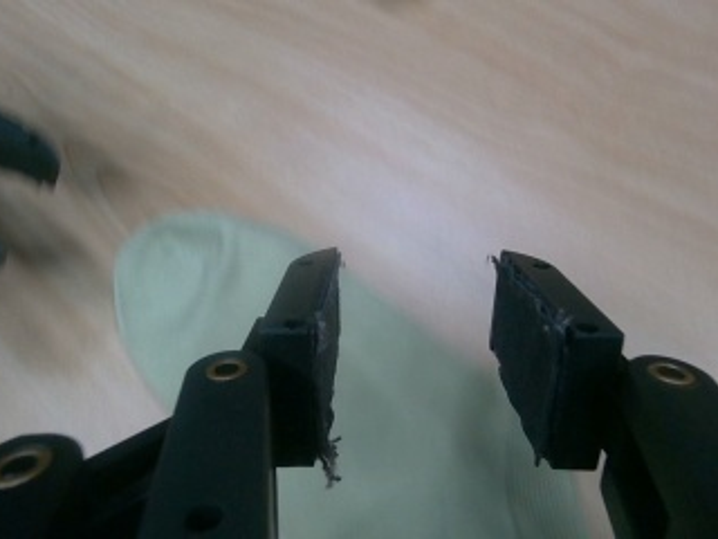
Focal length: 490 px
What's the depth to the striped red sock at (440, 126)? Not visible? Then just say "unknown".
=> unknown
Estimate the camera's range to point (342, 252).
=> 186mm
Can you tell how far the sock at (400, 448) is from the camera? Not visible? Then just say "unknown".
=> 152mm
